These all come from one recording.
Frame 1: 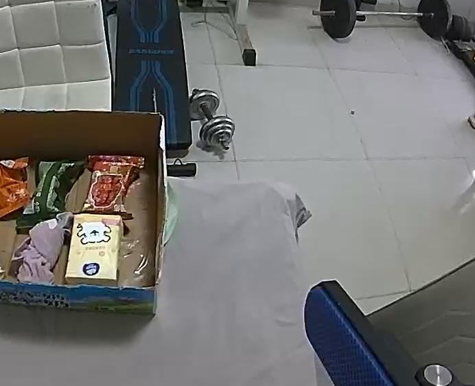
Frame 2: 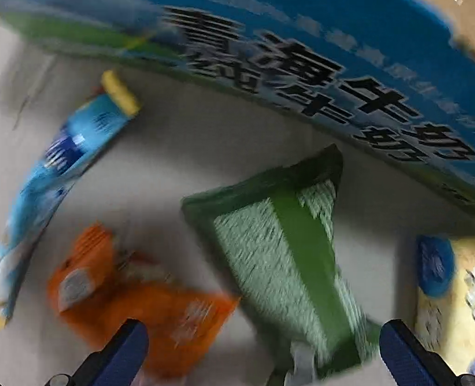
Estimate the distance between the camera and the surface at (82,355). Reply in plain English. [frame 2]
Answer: The surface at (82,355) lies at roughly 139 millimeters from the camera.
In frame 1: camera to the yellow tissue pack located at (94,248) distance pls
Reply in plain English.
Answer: Along the camera's viewing axis, the yellow tissue pack located at (94,248) is 500 millimeters out.
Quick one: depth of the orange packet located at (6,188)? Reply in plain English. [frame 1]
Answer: The orange packet located at (6,188) has a depth from the camera of 532 millimeters.
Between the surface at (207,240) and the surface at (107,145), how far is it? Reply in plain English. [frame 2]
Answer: The distance from the surface at (107,145) to the surface at (207,240) is 76 millimeters.
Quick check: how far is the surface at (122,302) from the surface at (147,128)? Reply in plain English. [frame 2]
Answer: The straight-line distance between the surface at (122,302) and the surface at (147,128) is 91 millimeters.
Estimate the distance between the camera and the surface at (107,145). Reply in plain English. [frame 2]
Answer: The range from the camera to the surface at (107,145) is 144 millimeters.
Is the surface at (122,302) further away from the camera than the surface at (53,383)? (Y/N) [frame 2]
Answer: Y.
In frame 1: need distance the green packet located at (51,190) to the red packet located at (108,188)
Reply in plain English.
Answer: The real-world distance between the green packet located at (51,190) and the red packet located at (108,188) is approximately 79 millimeters.
